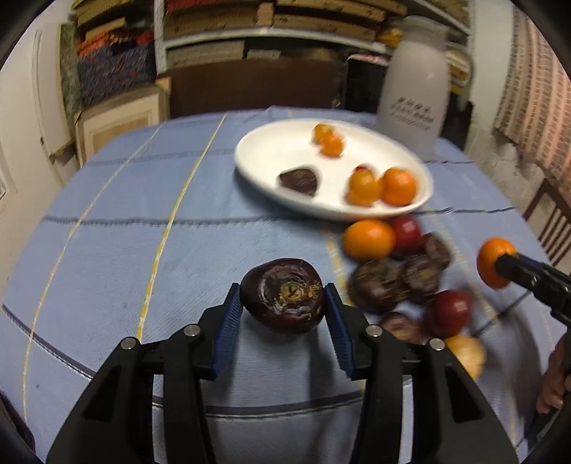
**Question:** Is the blue worktop at x=118, y=228 in excess of 500mm from the lens? Answer yes or no.
**Answer:** No.

**Question:** what is distance between the surface at x=201, y=129 and the blue worktop at x=118, y=228
Measure in mm. Digits only.
**Answer:** 295

**Question:** How much greater is the camera distance to the surface at x=201, y=129 than to the dark wrinkled fruit at x=284, y=296? Measure in mm. Digits only.
**Answer:** 295

**Question:** Between the surface at x=255, y=200 and the surface at x=295, y=107, what's closest to the camera?
**Answer:** surface at x=255, y=200

**Question:** I need to know: is the surface at x=411, y=241 nearer the camera than the surface at x=129, y=120 is? Answer yes or no.
**Answer:** Yes.

**Question:** Between the surface at x=129, y=145 and the surface at x=223, y=242, what's closest to the camera?
**Answer:** surface at x=223, y=242

